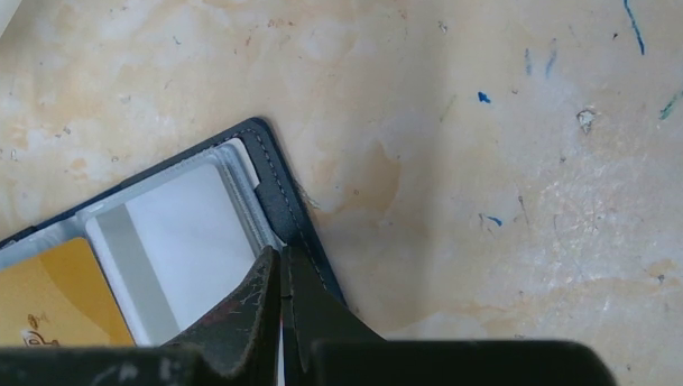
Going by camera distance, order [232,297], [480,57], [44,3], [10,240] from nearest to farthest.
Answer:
1. [232,297]
2. [480,57]
3. [44,3]
4. [10,240]

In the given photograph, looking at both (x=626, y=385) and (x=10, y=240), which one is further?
(x=10, y=240)

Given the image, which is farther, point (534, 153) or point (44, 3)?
point (44, 3)

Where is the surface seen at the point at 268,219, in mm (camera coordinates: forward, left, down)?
(153, 23, 8)

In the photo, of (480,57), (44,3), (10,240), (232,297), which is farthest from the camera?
(10,240)

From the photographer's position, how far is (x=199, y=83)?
15.2 centimetres

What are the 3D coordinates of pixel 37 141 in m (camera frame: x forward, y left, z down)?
(0.171, 0.114, -0.019)

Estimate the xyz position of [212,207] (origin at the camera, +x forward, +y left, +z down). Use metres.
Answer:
(0.154, 0.042, 0.005)

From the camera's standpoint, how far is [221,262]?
156 mm

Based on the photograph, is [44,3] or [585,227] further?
[44,3]

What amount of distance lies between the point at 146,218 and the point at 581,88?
13.5 cm

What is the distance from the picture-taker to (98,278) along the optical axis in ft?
0.528

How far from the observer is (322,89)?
144 millimetres

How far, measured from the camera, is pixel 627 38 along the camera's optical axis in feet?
0.411

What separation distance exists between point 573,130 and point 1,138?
7.71 inches

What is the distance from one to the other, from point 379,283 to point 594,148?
7.0cm

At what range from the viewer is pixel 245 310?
0.093 meters

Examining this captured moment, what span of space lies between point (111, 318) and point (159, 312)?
0.058ft

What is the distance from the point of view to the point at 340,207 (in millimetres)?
150

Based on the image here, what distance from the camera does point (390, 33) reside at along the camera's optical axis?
13.7cm

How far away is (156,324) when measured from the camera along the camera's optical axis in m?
0.160

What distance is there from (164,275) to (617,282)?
0.444 ft
